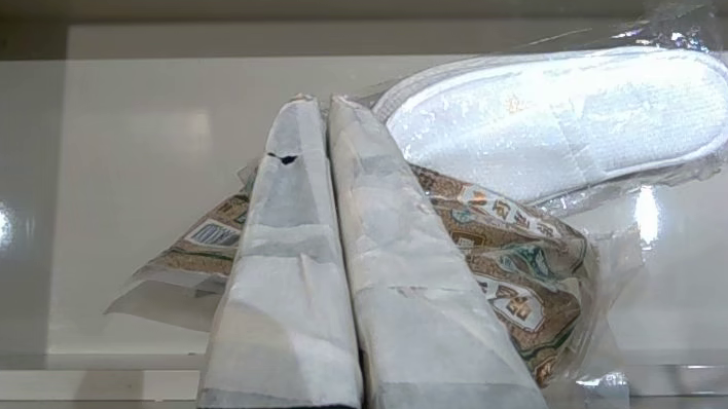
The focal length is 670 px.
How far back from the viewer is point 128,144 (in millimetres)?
500

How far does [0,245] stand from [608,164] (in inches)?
17.94

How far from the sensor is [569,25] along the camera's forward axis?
565mm

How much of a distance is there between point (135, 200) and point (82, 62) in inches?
4.86

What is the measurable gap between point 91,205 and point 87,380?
0.174 m

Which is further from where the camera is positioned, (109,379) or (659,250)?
(659,250)

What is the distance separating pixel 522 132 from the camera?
50.3cm

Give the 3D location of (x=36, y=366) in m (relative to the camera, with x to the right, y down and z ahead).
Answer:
(-0.231, 0.115, 0.452)

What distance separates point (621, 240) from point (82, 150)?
42.0cm

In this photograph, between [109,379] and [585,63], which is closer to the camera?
[109,379]

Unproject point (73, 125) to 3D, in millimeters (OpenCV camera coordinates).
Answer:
(-227, -61, 495)

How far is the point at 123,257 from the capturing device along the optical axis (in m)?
0.484

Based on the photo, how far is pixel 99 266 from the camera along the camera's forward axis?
48.1 cm

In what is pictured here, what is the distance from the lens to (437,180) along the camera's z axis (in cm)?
48.8

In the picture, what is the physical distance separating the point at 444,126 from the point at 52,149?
299mm

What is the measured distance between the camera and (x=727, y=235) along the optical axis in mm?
555

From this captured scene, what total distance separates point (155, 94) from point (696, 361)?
1.489ft

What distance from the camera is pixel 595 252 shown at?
19.20 inches

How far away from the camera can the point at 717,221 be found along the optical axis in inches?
21.87

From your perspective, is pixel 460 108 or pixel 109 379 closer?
pixel 109 379

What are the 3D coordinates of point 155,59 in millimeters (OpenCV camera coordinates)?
(-167, -117, 514)
